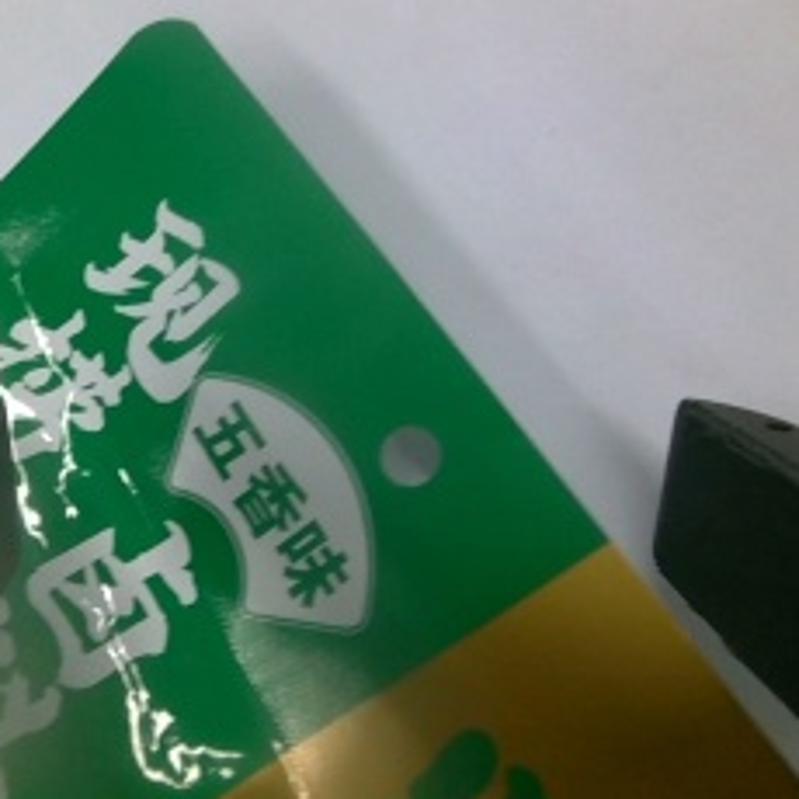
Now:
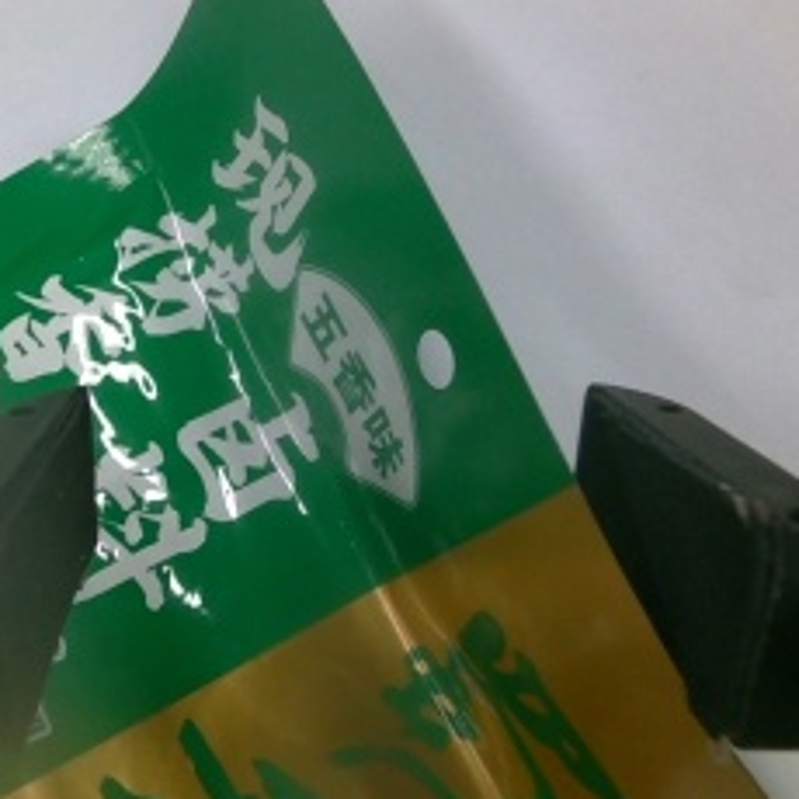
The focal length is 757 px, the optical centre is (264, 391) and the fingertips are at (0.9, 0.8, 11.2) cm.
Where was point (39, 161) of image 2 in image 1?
out of view
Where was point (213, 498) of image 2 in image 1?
[69, 659]
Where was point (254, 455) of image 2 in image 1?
[119, 601]
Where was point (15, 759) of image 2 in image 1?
out of view
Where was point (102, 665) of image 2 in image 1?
out of view
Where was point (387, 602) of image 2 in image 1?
[300, 766]
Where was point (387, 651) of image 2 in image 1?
out of view
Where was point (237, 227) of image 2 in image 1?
[113, 334]
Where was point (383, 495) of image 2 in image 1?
[304, 627]
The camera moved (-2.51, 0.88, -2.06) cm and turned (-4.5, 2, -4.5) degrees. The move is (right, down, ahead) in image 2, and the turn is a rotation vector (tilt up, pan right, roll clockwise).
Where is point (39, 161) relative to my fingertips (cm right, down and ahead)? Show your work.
In image 1: out of view, so can't triangulate
Depth ≈ 15.0 cm
Right of the camera = (x − centre x) × depth / focal length = (39 − 264) × 15.0 / 757 = -4.5 cm
Down from the camera = (y − centre y) × depth / focal length = (161 − 391) × 15.0 / 757 = -4.6 cm
From the fingertips = (right, down, depth) − fingertips = (-4.5, -4.6, 15.0) − (0.9, 0.8, 11.2) = (-5.4, -5.4, 3.8) cm
Would the fingertips close on that exact spot? no
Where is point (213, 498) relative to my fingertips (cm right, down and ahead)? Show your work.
In image 1: (69, 659)
Lens distortion: small
With the camera's turn undone = (69, 659) rotated by (4.5, -2, 4.5) degrees = (28, 579)
Disparity in x = 28 − 213 = -185 px
Pixels from centre = 28 − 264 = -236 px
Depth = (focal length × move right − pixels from centre × move ahead) / disparity = (757 × (-2.51) − (-236) × (-2.06)) / (-185) = (-1900.07 − 486.16) / (-185) = -2386.23 / (-185) = 12.9 cm
Right of the camera = (x − centre x) × depth / focal length = (213 − 264) × 12.9 / 757 = -0.9 cm
Down from the camera = (y − centre y) × depth / focal length = (498 − 391) × 12.9 / 757 = 1.8 cm
From the fingertips = (right, down, depth) − fingertips = (-0.9, 1.8, 12.9) − (0.9, 0.8, 11.2) = (-1.8, 1.0, 1.7) cm
Would the fingertips close on that exact spot? maybe
